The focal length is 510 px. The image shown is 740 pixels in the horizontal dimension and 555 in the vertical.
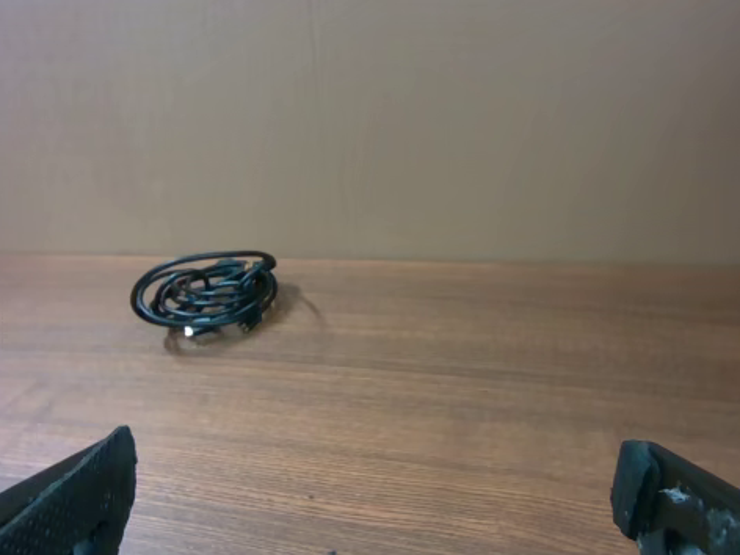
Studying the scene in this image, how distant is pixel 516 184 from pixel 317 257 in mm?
266

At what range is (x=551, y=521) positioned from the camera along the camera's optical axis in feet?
0.95

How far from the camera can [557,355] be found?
434 mm

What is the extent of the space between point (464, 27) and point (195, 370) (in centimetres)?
43.0

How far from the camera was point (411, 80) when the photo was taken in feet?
1.82

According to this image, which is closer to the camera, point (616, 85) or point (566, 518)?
point (566, 518)

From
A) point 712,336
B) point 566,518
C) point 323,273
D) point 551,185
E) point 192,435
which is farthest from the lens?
point 323,273

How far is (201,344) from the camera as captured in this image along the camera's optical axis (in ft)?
1.63

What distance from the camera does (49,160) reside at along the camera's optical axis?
69.4 centimetres

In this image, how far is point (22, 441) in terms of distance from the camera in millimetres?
389

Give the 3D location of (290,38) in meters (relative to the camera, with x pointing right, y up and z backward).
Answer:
(-0.087, 0.264, -0.562)

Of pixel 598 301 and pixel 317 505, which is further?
pixel 598 301

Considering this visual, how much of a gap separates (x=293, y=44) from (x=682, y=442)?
20.70 inches

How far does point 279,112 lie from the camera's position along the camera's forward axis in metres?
0.60

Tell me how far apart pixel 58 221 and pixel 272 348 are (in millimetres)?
463

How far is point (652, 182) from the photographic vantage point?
1.790 feet

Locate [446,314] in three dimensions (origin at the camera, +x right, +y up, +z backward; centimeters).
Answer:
(7.7, -3.7, -51.0)

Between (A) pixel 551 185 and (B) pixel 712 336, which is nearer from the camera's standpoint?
(B) pixel 712 336

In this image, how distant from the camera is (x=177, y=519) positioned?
311 mm

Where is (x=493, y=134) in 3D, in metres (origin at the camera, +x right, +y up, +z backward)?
(0.137, 0.159, -0.560)

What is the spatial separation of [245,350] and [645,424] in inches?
13.27

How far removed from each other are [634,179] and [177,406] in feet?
1.68

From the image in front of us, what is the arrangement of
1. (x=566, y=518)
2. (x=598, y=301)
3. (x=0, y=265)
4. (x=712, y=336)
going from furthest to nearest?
1. (x=0, y=265)
2. (x=598, y=301)
3. (x=712, y=336)
4. (x=566, y=518)
